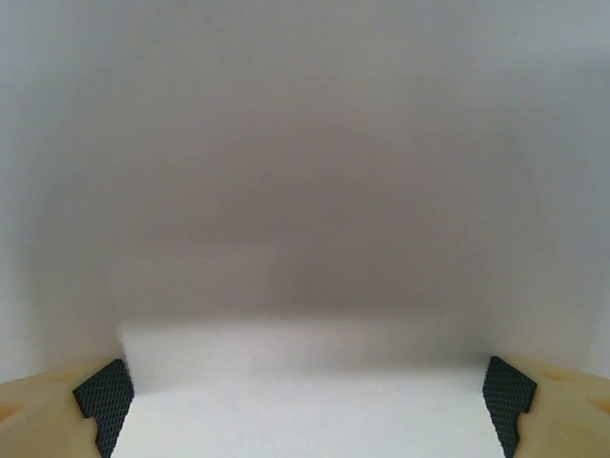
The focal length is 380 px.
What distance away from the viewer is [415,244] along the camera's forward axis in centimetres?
8.3

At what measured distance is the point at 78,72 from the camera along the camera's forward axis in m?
0.072

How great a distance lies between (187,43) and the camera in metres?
0.070

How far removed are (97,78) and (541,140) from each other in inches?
3.53

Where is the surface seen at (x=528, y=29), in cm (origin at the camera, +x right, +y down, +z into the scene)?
(4.2, -3.9, 7.0)

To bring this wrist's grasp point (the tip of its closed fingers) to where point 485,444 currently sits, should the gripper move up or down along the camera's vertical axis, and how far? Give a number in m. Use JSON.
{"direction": "down", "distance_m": 0.021}

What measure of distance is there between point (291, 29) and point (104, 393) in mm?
87

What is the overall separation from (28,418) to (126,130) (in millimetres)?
55

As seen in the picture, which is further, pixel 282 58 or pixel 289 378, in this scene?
pixel 289 378

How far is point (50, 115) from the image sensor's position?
7.4cm

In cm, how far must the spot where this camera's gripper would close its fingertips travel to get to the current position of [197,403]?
2.9

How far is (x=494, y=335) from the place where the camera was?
0.294 feet

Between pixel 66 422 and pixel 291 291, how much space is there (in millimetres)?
51

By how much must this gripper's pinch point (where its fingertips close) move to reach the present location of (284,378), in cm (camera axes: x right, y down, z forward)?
(-0.6, 0.1, -0.1)

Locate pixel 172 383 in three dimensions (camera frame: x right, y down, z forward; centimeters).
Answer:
(-3.3, 3.7, 9.3)

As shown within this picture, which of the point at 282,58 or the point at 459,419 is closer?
the point at 282,58

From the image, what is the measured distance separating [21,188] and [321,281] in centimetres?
6.7

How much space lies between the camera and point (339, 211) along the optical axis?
8.0 cm

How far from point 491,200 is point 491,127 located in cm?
1.5

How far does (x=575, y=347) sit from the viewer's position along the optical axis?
3.57 inches

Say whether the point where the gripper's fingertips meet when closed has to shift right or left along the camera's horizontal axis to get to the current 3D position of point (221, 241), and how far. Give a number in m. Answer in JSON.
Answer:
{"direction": "left", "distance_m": 0.019}

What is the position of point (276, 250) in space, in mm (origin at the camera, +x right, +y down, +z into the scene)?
(-6, 4, 83)

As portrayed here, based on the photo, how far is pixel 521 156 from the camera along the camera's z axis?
0.253 feet

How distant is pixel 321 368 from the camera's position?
92mm
